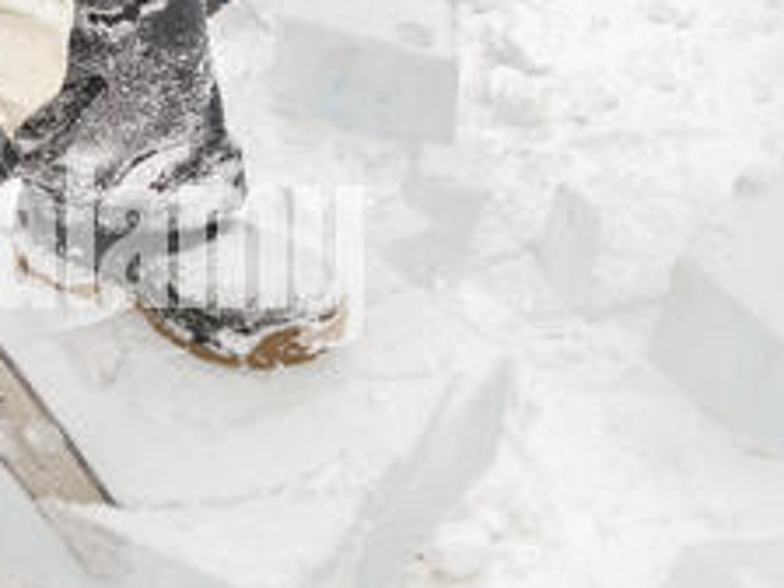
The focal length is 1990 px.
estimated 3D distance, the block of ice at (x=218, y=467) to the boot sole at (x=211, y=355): 0.13 m
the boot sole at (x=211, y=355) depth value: 1.95 m
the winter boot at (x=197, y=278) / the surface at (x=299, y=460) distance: 0.20 m
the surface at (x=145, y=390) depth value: 1.94 m
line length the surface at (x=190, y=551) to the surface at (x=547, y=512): 0.40 m
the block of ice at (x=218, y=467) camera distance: 1.86 m
